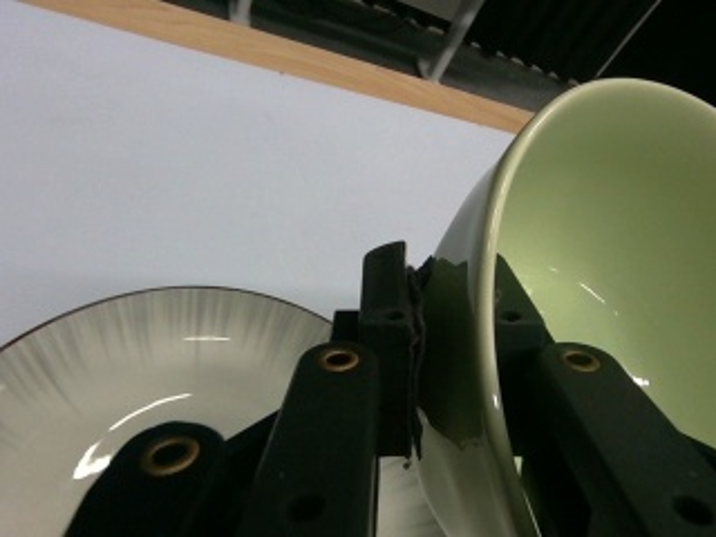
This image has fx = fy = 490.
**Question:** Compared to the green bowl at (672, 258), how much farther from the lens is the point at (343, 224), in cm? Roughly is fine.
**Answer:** by 14 cm

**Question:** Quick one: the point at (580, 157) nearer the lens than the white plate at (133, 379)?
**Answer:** yes

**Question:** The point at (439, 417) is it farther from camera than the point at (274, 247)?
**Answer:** no

